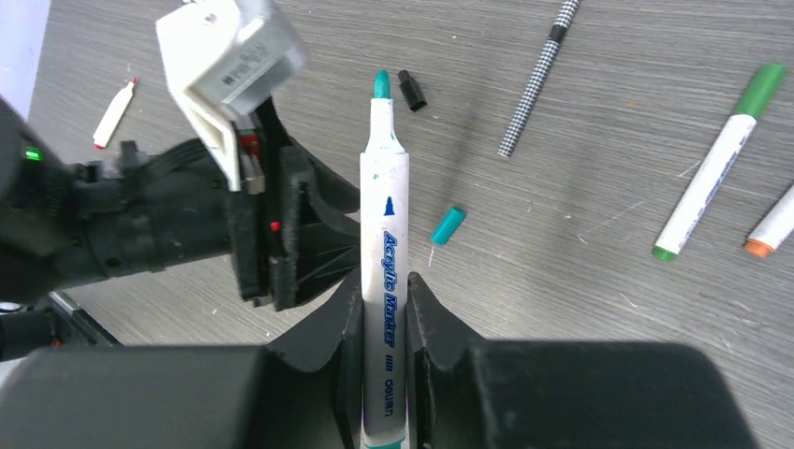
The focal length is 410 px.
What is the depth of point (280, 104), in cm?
39.8
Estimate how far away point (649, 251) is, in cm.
25.5
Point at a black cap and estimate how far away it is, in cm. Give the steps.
Position in the image: (409, 86)
Endpoints: (401, 70), (420, 108)
Apparent size = sqrt((420 - 401)**2 + (108 - 70)**2) = 42 px
Real size ~ 3.6 cm
Distance = focal length * real size / apparent size = 410 * 3.6 / 42 = 35.1 cm
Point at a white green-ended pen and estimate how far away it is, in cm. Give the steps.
Position in the image: (384, 156)
Endpoints: (361, 259), (407, 259)
Apparent size = 407 - 361 = 46 px
Real size ~ 1.2 cm
Distance = focal length * real size / apparent size = 410 * 1.2 / 46 = 10.7 cm
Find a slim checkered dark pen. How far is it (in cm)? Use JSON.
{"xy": [511, 135], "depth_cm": 28.7}
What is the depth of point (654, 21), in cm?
25.6
